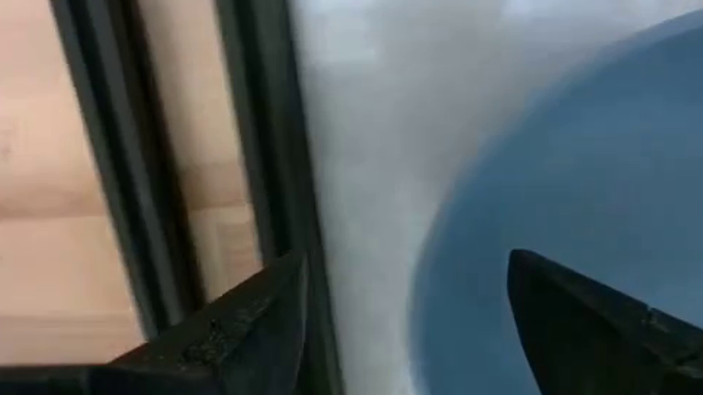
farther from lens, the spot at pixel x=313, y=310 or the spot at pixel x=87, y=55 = spot at pixel x=313, y=310
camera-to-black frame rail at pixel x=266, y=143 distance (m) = 0.175
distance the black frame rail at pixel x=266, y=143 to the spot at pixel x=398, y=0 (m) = 0.069
